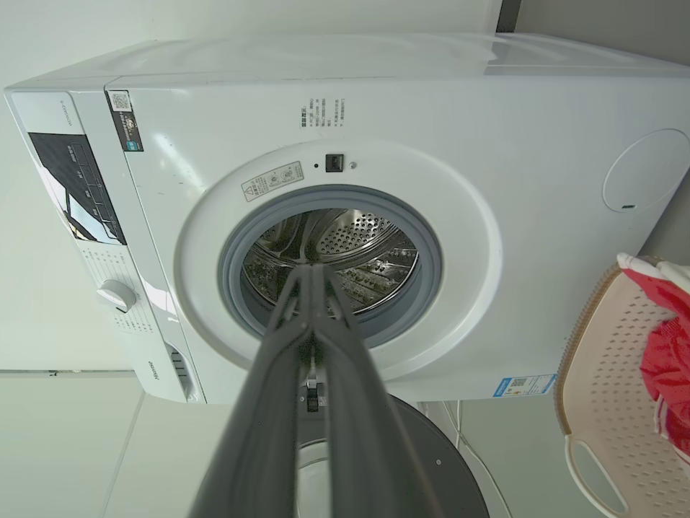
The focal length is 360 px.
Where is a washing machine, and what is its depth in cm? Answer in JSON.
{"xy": [445, 163], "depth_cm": 41.7}
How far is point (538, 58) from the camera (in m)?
0.464
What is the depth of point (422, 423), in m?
0.620
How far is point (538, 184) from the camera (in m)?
0.436
